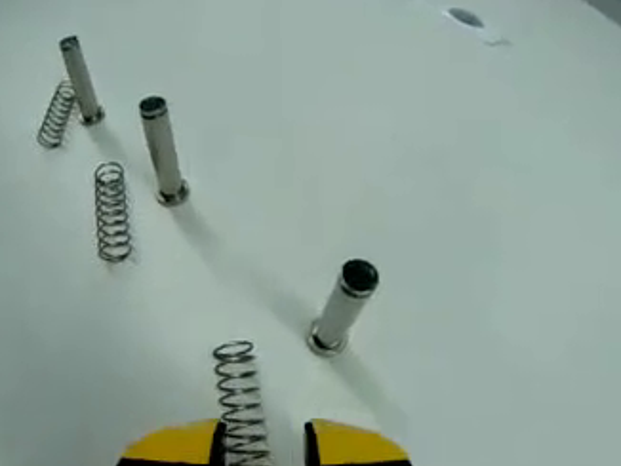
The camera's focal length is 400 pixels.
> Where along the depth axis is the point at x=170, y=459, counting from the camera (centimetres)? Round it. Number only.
8
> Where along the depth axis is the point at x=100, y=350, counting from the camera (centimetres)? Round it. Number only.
14
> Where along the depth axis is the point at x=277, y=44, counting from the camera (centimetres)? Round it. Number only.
28
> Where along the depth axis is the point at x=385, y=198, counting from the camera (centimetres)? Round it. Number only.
21
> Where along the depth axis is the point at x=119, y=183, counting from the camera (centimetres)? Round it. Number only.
19
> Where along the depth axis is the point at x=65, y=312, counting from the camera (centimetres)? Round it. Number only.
15
